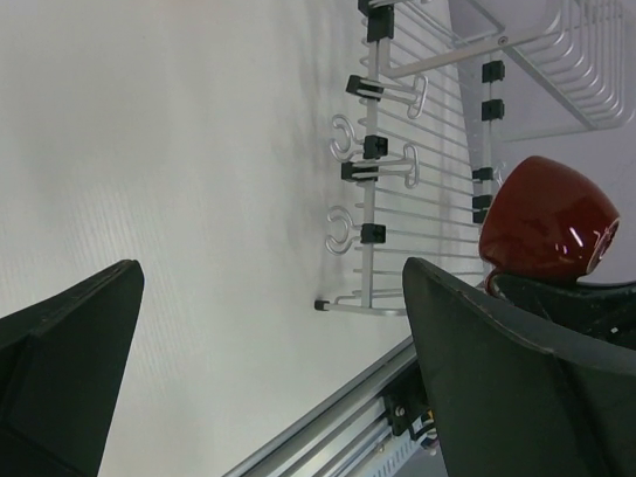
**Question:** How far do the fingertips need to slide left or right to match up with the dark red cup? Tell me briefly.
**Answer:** Approximately 231 millimetres right.

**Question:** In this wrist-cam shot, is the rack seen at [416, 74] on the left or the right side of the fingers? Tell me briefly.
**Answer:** That's right.

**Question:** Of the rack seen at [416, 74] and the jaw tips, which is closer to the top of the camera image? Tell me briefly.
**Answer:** The rack seen at [416, 74] is nearer the top of the camera image than the jaw tips.

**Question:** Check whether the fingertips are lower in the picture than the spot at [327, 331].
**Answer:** No.

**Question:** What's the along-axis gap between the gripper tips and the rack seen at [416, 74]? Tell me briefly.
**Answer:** About 323 millimetres.

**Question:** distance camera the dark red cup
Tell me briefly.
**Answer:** 372 millimetres from the camera.

